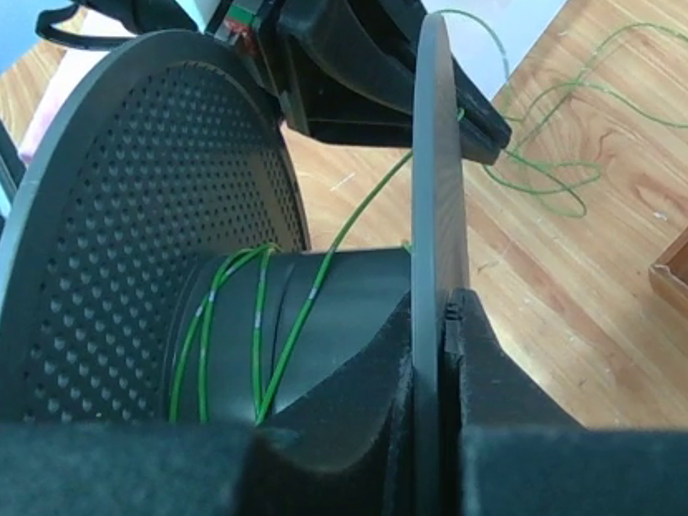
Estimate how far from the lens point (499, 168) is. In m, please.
around 0.50 m
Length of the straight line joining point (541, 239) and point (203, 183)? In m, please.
around 0.34 m
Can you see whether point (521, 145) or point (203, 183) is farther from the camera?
point (521, 145)
